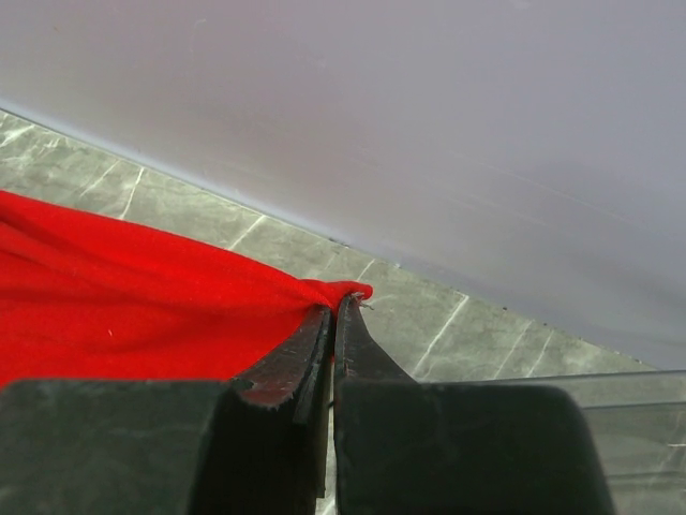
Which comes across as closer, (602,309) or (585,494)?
(585,494)

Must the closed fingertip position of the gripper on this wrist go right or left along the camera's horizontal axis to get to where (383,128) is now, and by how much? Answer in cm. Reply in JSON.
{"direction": "right", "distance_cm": 1.9}

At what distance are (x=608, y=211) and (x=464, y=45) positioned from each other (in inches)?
3.85

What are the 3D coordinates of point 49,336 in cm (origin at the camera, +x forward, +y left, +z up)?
(21.2, 15.3, -4.1)

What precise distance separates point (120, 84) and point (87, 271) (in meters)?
0.101

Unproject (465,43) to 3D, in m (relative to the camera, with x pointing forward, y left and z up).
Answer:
(0.128, -0.035, 0.065)

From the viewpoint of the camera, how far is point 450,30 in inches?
4.96

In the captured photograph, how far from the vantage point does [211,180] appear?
0.292 metres

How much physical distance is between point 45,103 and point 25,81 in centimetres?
2.0

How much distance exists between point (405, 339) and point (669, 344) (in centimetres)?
16.4

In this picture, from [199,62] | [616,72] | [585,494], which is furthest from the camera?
[199,62]

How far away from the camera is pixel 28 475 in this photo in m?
0.030

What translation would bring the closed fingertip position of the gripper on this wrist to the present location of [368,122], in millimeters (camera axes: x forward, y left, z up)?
(30, -13, 75)

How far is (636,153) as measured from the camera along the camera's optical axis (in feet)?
0.467

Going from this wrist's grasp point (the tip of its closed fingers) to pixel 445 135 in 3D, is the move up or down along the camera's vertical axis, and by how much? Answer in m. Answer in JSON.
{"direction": "up", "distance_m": 0.067}

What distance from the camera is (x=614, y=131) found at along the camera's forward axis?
0.450 ft

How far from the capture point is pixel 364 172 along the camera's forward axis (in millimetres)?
215

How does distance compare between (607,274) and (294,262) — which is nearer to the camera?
(607,274)

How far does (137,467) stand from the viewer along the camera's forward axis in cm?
3.0

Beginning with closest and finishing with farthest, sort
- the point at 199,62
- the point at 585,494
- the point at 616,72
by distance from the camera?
the point at 585,494
the point at 616,72
the point at 199,62

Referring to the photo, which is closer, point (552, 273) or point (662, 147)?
point (662, 147)

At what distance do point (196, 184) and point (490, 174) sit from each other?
20.4cm

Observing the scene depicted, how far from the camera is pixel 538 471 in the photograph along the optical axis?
0.029 meters

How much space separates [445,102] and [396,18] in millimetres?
36

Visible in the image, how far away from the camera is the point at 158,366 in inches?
8.33

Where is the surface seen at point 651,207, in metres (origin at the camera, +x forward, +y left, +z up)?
(0.164, -0.118, 0.019)

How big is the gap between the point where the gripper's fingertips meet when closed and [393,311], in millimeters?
136
